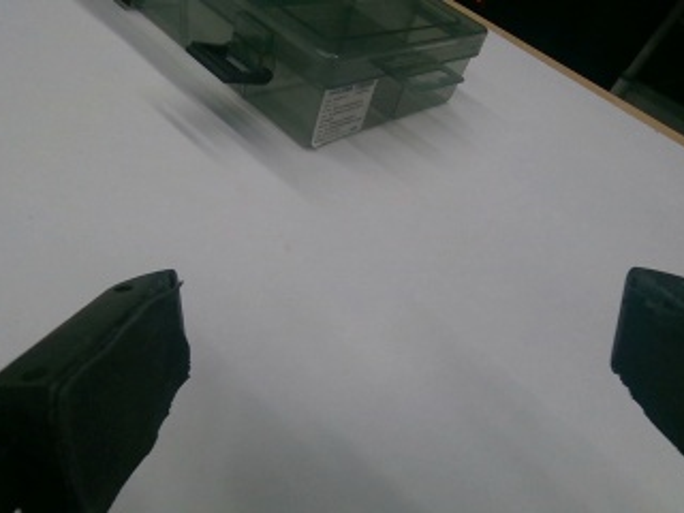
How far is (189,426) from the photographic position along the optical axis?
0.394 feet

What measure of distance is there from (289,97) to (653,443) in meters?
0.193

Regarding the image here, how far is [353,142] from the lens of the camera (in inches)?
9.11

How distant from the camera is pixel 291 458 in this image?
0.121 meters

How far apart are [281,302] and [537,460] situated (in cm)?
9.3

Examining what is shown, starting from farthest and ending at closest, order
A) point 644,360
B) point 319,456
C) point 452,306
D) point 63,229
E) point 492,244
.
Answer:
point 492,244
point 452,306
point 63,229
point 319,456
point 644,360

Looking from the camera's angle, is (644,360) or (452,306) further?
(452,306)

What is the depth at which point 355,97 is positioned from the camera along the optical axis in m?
0.210

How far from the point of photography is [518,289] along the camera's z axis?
0.189 meters

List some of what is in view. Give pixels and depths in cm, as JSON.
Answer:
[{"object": "box", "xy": [334, 54], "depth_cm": 18.4}]

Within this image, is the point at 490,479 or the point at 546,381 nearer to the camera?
the point at 490,479

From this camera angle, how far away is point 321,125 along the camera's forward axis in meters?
0.206

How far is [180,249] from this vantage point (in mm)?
158

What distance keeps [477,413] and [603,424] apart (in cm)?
4.8

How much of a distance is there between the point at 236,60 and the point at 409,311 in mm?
131

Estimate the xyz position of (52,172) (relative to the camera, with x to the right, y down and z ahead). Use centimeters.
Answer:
(-10.2, -3.0, 16.6)

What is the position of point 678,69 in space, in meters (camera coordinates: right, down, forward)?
(1.036, -0.576, 1.382)

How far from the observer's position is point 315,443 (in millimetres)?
125
